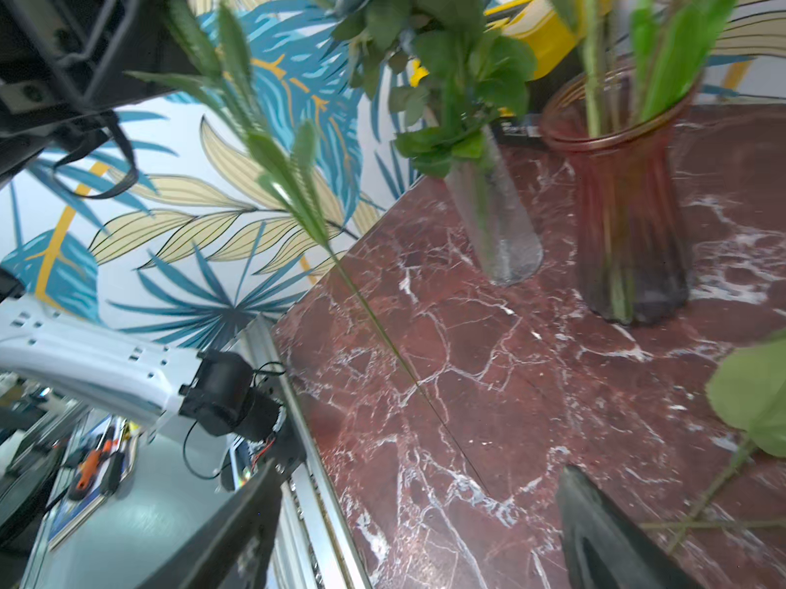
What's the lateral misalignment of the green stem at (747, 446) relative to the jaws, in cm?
right 25.4 cm
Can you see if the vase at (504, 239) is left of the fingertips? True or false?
false
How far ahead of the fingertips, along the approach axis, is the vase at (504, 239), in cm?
34.0 cm
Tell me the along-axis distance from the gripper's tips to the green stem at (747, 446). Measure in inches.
4.6 in
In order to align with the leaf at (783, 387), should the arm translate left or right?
right
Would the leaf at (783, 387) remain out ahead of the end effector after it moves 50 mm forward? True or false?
true
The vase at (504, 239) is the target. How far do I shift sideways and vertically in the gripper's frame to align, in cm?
right 10.8 cm; down 4.4 cm
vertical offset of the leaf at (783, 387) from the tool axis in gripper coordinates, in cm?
down 7.1 cm
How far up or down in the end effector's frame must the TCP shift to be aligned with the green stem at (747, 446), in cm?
down 12.6 cm
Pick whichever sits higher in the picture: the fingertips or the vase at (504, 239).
the vase at (504, 239)
